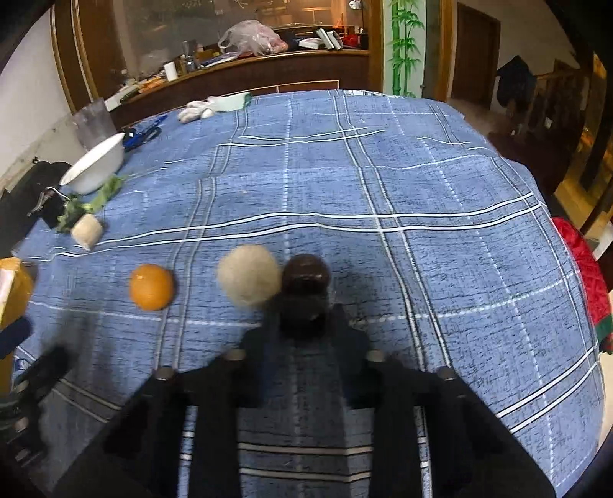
How far apart, point to point, are the surface at <354, 266> and the surface at <253, 355>? Measure in cm. Round it. Spell it out.
Answer:
Nine centimetres
Give me the range from the camera to the surface at <208, 70>. Measure in cm. Round it. Spell it out.
Answer:
Fifty-six centimetres
Please determine how far apart the surface at <382, 154> and the surface at <448, 241> are. Measure in cm. Round it. Spell it out.
Answer:
Twelve centimetres
How far off is the surface at <448, 241> from whoever took this picture? Measure in cm. Round it. Spell it out.
Answer:
Fifteen centimetres
